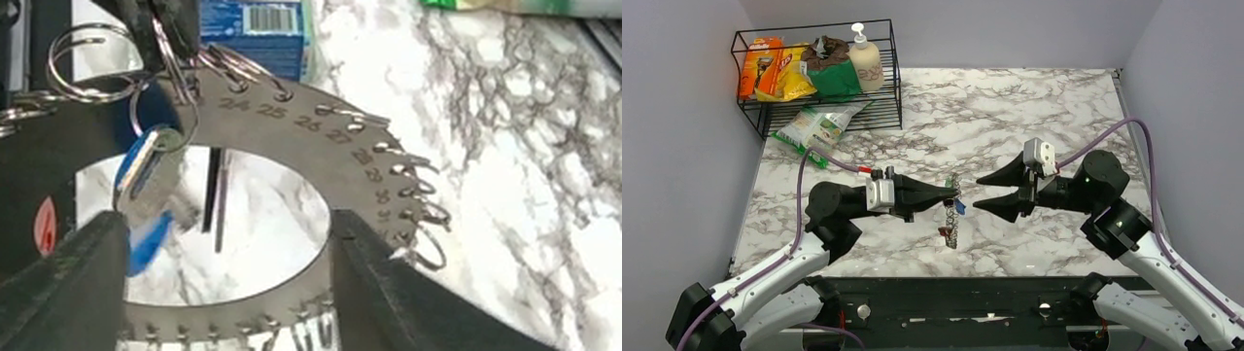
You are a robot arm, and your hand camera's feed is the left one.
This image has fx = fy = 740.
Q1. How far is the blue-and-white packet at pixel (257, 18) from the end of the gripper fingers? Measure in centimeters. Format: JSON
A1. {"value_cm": 41.6}

